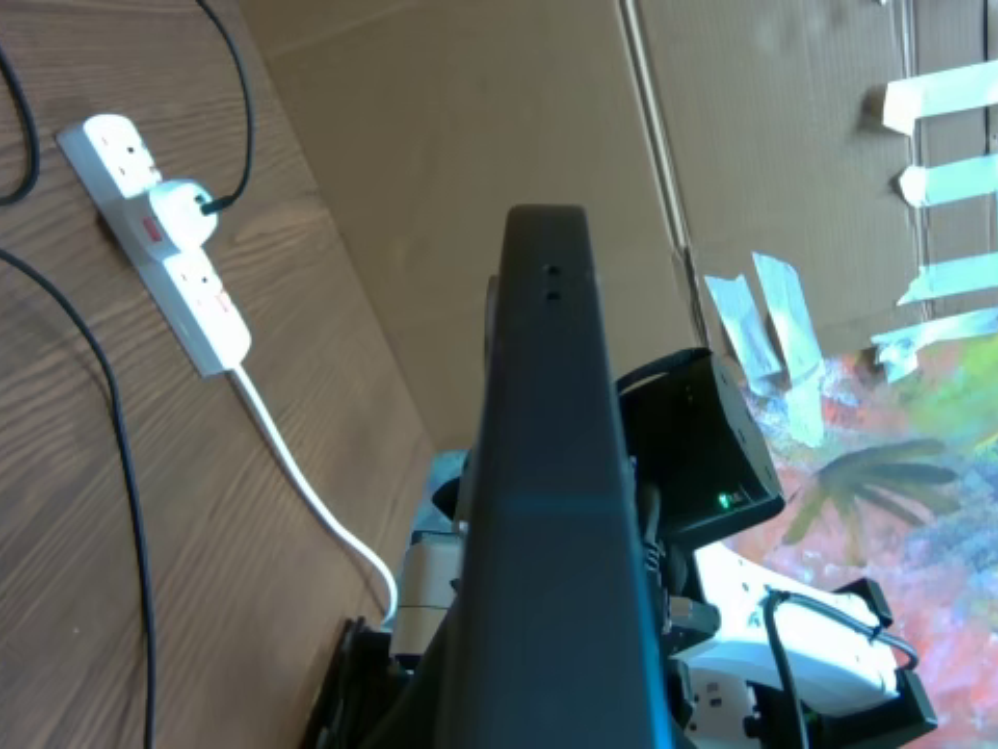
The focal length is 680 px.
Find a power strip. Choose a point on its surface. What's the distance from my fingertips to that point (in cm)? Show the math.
Where the fingertips would meet: pixel (533, 615), depth ~ 9.5 cm
Power strip: pixel (148, 207), depth ~ 47.5 cm
Ahead = object depth - fingertip depth = 47.5 - 9.5 = 38.0 cm
Right of the fingertips ~ -27.7 cm
Down from the fingertips ~ -15.3 cm
Distance = sqrt(ahead**2 + right**2 + down**2) = sqrt(38.0**2 + (-27.7)**2 + (-15.3)**2) = 49.5 cm
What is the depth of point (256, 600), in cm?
54.9
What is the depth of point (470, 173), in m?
0.870
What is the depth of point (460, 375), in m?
1.010
